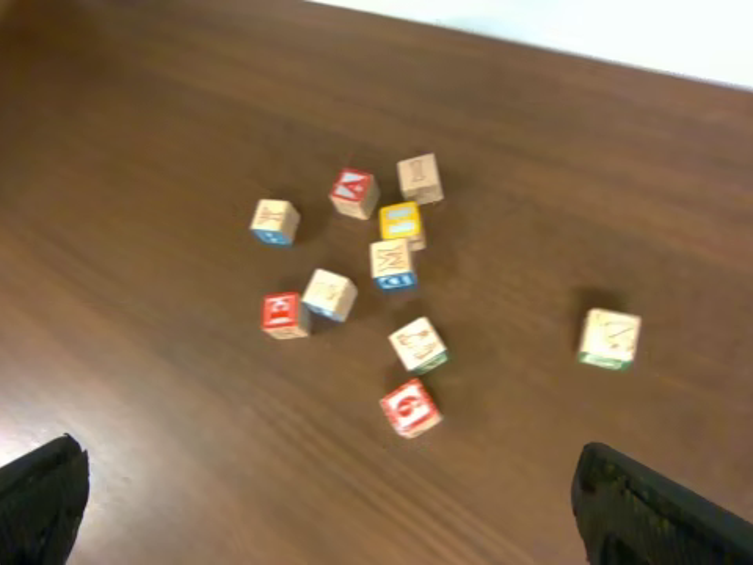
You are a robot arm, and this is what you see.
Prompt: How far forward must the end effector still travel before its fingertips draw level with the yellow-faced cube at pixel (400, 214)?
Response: roughly 32.8 centimetres

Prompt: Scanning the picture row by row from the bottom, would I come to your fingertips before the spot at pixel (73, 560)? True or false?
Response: false

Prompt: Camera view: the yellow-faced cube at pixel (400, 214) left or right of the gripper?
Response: right

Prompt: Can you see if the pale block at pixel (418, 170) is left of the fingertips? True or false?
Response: false

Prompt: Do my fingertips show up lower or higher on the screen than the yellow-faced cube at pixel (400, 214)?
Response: lower

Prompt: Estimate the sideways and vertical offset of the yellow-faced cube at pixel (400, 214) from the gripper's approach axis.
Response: right by 5.7 centimetres, then down by 5.1 centimetres

